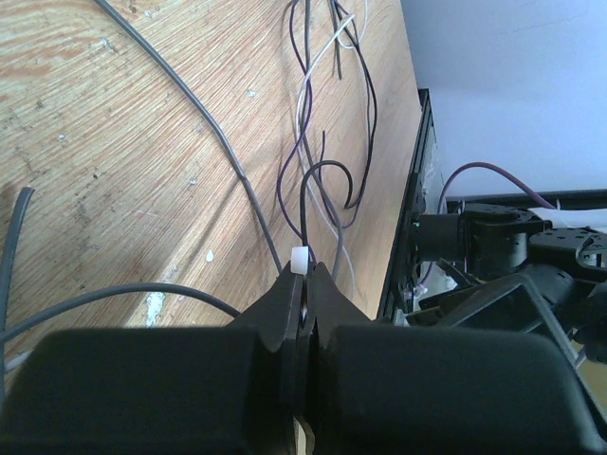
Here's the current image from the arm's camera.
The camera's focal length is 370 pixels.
(1) How much distance separates the camera from the point at <229, 165>? Use centimetres. Reply in plain English.
Solution: The point at <229, 165> sits about 18.5 cm away.
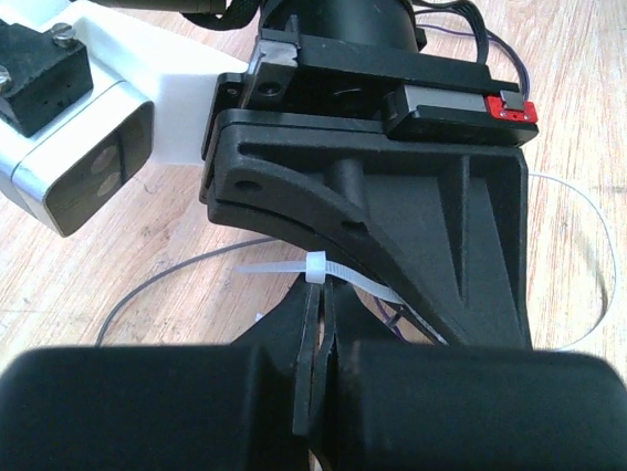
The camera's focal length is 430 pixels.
(2) How much distance separates the camera from the point at <14, 179>? Use centimetres. Reply in plain English.
Solution: The point at <14, 179> sits about 10.4 cm away.
